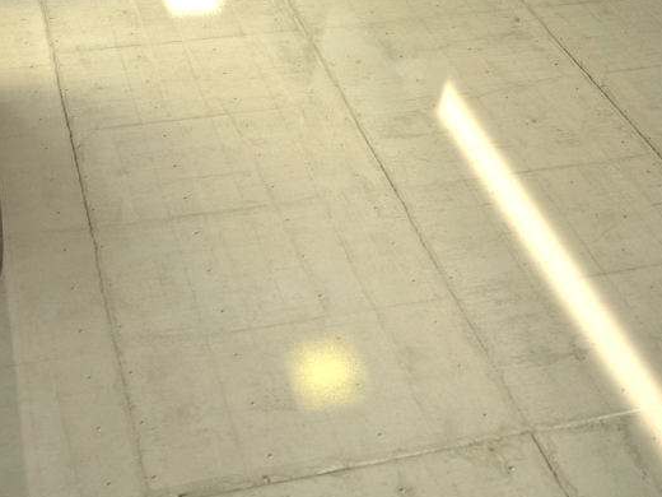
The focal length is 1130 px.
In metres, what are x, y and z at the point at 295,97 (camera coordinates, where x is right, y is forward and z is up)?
(-0.07, 2.39, 0.32)

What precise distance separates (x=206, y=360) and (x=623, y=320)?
0.72m

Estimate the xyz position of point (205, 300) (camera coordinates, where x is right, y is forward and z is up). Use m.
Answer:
(-0.21, 1.93, -0.09)

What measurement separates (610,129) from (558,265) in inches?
18.5

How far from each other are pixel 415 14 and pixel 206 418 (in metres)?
1.31

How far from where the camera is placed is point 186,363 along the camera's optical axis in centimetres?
183

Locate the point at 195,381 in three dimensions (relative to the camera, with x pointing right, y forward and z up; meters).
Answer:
(-0.21, 1.80, -0.21)

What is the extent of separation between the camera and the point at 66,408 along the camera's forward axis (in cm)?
174

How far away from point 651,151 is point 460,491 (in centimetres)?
98

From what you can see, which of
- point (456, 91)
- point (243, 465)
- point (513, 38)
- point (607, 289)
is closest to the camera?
point (243, 465)

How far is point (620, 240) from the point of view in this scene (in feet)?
7.08

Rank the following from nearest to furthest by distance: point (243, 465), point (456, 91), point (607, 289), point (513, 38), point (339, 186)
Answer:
point (243, 465) < point (607, 289) < point (339, 186) < point (456, 91) < point (513, 38)

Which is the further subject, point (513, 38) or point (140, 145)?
point (513, 38)

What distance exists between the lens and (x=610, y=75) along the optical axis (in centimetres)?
257

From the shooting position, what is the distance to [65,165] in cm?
215

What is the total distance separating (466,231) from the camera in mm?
2131

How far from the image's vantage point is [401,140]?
7.60 ft

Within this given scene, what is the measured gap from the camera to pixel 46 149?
7.16 ft

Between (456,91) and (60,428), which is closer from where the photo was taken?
(60,428)

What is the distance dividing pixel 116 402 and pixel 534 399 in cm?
65

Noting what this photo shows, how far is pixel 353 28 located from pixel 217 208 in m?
0.73

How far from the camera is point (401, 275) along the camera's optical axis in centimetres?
203

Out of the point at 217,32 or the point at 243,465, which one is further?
the point at 217,32
